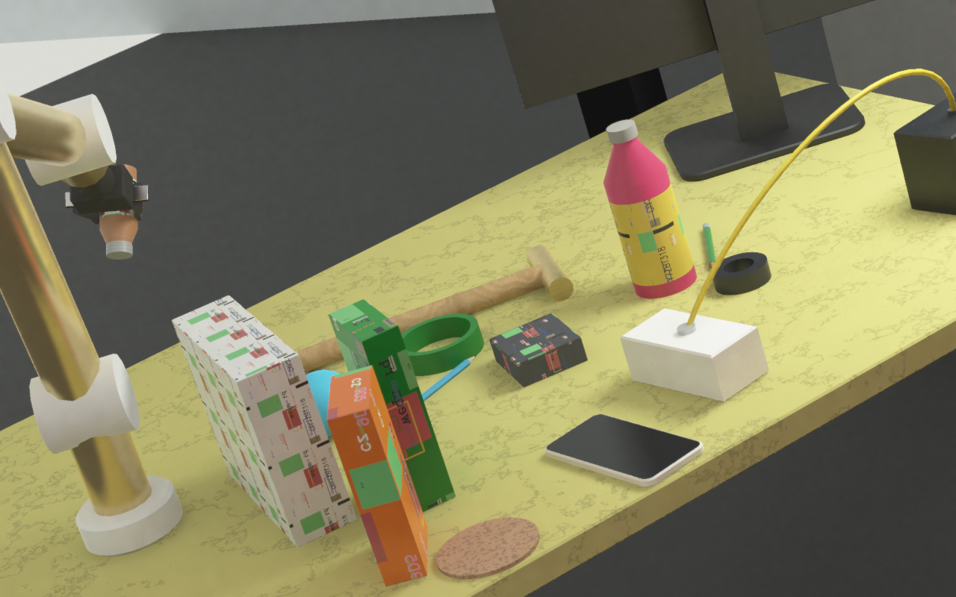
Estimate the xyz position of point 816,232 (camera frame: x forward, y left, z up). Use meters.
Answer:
(2.590, -0.354, 0.069)

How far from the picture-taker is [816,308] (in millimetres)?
2421

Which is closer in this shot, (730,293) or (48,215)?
(730,293)

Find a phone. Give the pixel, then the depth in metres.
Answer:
[624,450], 2.247 metres

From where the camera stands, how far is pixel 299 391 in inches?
88.16

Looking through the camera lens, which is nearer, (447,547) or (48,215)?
(447,547)

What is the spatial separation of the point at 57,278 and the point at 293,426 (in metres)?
0.26

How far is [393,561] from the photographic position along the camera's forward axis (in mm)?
2151

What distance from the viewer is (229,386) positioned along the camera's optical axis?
2254 millimetres

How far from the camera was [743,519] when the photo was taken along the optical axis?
11.483ft

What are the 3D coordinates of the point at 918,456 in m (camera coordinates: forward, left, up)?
(3.517, -0.625, -0.224)

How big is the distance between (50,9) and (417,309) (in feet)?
15.68

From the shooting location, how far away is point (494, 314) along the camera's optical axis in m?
2.64

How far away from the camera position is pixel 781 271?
2526 mm

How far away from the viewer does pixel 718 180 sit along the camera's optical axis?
9.206 ft

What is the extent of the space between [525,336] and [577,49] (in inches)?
18.57

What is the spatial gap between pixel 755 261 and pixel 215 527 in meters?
0.61

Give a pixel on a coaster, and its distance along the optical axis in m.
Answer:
[488,548], 2.163 m

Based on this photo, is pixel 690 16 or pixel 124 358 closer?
pixel 690 16
